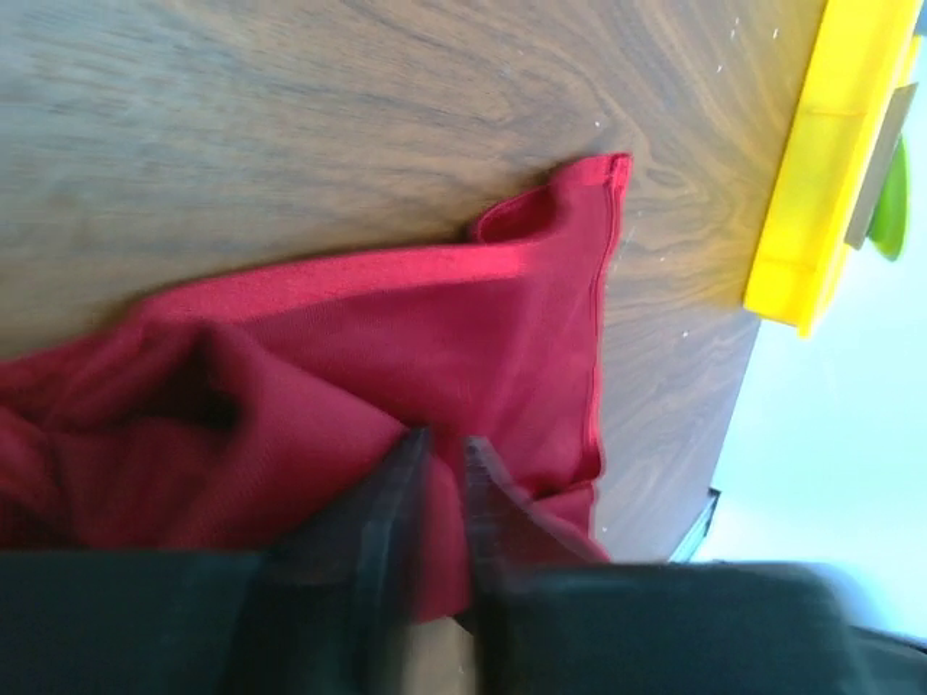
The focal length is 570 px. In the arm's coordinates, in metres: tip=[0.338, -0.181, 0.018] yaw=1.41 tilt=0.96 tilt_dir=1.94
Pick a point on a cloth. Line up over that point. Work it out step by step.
Cloth: at (204, 423)
Going straight down, the gripper lands at: (402, 427)
Error right in the picture ≈ -0.055 m
Error up in the picture ≈ 0.028 m
Picture right, in the arm's axes = (cos(yaw), sin(yaw)) = (cos(1.41), sin(1.41)) = (0.160, 0.987)
Picture up, in the arm's axes = (-sin(yaw), cos(yaw)) = (-0.987, 0.160)
Move = error right × picture right + error up × picture up = -0.055 × (0.160, 0.987) + 0.028 × (-0.987, 0.160) = (-0.036, -0.050) m
New position = tip + move = (0.338, -0.181) + (-0.036, -0.050) = (0.302, -0.231) m
Distance to move = √((-0.036)² + (-0.050)²) = 0.062 m
Lined up already (within 0.02 m)? 0.062 ≥ 0.02, so no
